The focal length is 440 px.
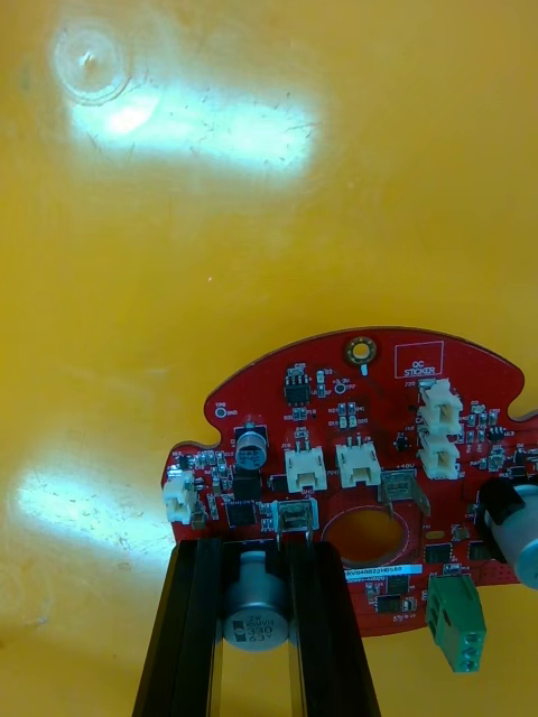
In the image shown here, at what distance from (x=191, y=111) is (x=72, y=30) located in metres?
0.035

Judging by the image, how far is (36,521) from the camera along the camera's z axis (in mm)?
130

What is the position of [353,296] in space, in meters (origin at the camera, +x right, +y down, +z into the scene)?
(0.024, -0.013, 0.111)

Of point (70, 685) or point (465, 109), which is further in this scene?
point (70, 685)

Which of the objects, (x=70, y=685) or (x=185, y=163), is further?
(x=70, y=685)

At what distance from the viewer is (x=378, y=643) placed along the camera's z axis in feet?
0.420

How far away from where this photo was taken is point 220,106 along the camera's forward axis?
10.6 centimetres

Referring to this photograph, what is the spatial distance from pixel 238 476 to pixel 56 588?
0.077m

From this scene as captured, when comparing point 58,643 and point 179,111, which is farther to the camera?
point 58,643

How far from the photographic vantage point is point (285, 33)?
0.102 metres

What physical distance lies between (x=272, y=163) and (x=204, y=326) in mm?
44

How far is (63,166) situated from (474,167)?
0.333 feet

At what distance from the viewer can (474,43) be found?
0.324 ft

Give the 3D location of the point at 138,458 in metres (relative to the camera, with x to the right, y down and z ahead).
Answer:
(-0.034, 0.031, 0.124)

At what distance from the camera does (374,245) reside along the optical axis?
0.109 m

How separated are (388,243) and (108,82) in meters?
0.079

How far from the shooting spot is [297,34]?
101 millimetres

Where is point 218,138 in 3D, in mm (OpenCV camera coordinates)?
(-10, -51, 107)

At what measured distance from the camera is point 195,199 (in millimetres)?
110

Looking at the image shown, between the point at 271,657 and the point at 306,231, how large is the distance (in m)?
0.125

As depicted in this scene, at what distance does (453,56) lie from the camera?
0.100 m
